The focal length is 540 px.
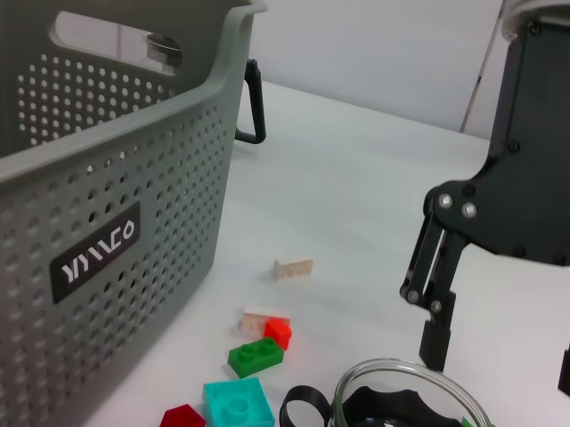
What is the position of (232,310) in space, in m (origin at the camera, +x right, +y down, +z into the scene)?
(-0.033, 0.064, 0.375)

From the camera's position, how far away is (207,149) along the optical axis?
31.1cm

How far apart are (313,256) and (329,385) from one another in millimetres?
145

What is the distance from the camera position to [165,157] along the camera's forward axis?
26.3cm

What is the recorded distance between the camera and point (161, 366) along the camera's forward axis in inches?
12.52

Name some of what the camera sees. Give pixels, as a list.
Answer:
- cup (401, 391)

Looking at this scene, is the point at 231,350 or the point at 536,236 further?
the point at 231,350

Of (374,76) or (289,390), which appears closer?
(289,390)

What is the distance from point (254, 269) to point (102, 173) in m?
0.22

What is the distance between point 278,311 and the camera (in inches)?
14.13

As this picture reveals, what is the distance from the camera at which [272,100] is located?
84.9 cm

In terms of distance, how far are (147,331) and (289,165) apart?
35.4 centimetres

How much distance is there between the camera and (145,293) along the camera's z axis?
0.936 feet

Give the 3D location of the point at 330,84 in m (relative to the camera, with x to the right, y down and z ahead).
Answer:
(0.088, -0.226, 0.927)

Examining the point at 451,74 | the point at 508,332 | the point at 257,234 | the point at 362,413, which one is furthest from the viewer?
the point at 451,74

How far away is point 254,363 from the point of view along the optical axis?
12.64 inches

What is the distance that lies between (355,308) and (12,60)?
32.3 cm

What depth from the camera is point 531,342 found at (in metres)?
0.40
